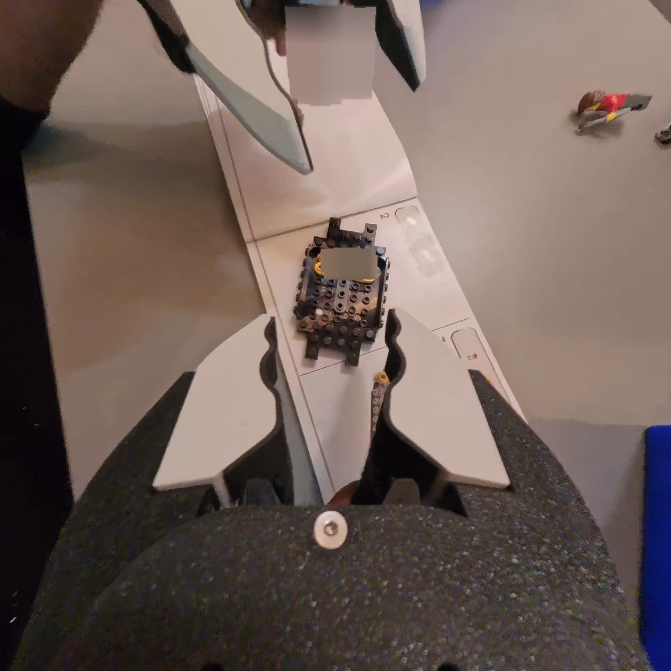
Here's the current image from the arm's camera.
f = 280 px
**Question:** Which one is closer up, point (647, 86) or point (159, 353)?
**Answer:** Point (159, 353)

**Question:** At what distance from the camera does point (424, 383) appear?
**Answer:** 8.6 cm

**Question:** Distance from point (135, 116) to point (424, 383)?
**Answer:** 29.4 cm

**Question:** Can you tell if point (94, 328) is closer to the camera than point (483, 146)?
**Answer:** Yes

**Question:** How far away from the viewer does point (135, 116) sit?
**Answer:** 22.0 cm

